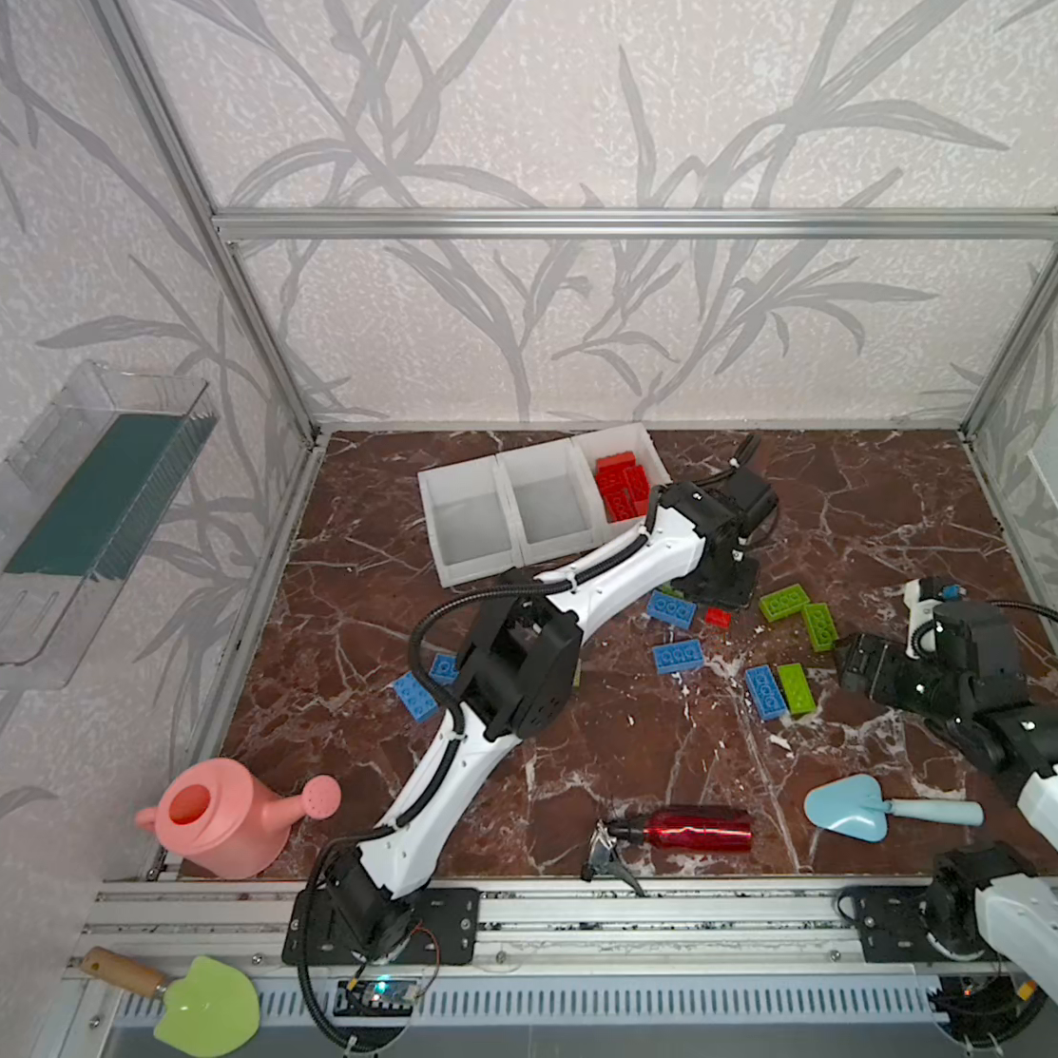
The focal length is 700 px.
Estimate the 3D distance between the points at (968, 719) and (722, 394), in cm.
72.8
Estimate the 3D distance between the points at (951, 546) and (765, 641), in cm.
34.7
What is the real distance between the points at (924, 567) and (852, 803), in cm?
38.5
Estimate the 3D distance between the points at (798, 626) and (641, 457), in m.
0.363
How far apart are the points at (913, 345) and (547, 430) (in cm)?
63.3
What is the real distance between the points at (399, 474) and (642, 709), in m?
0.563
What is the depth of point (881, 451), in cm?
120.4
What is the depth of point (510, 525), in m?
1.010
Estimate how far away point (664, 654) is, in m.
0.935
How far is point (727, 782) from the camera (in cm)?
84.9
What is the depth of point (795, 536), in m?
1.086
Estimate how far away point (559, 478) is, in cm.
114.2
